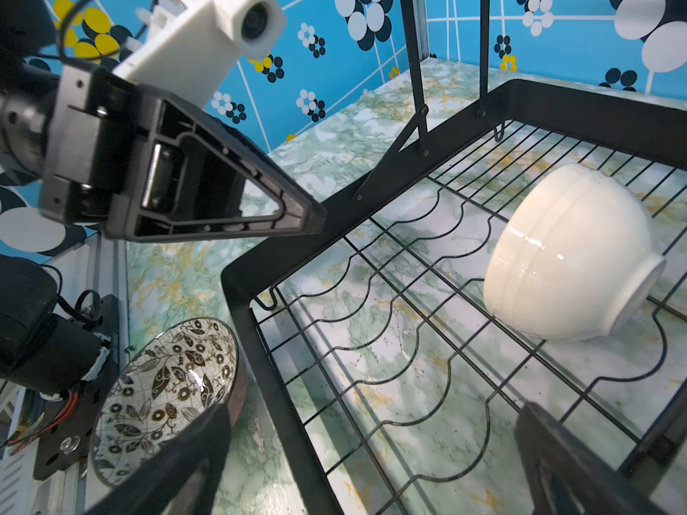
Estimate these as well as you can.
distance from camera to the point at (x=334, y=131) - 556 mm.
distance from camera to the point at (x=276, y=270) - 323 mm.
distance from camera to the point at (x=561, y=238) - 157 mm.
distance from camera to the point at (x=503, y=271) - 175 mm.
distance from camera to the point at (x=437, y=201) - 346 mm.
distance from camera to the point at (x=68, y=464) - 291 mm.
